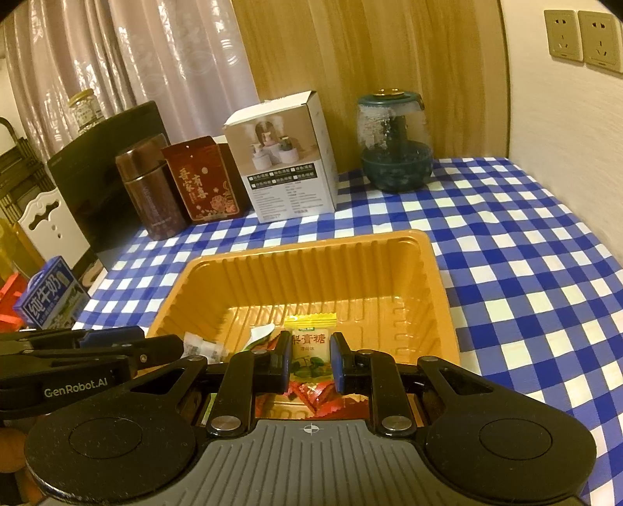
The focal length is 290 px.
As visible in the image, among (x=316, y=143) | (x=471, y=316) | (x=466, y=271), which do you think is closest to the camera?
(x=471, y=316)

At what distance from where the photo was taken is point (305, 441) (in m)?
0.051

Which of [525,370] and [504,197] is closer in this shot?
[525,370]

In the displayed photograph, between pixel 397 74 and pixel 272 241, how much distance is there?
38.3 cm

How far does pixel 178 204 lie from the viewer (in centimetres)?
51.9

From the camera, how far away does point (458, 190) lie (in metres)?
0.440

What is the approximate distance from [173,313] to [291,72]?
1.462 ft

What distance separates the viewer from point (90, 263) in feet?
3.944

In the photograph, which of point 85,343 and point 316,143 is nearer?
point 85,343

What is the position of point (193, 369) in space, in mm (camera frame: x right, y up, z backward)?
(-36, -30, -80)

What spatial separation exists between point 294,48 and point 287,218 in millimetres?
315

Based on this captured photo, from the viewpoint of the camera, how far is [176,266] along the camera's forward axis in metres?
0.446

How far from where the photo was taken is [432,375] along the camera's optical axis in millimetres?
76

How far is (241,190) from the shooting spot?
1.712ft

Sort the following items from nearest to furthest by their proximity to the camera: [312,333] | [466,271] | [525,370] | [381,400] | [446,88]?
[381,400] → [312,333] → [525,370] → [466,271] → [446,88]

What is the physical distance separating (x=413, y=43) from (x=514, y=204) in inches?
13.24

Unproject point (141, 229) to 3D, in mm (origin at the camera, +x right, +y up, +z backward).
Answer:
(-401, 95, -603)

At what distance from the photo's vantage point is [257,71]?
17.22 inches

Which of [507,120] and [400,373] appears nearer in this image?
[400,373]

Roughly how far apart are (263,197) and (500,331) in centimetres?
38.9

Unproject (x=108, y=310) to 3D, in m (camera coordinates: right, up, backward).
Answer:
(-0.337, -0.069, -0.397)

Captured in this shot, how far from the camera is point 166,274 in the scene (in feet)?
1.433

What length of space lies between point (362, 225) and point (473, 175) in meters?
0.263
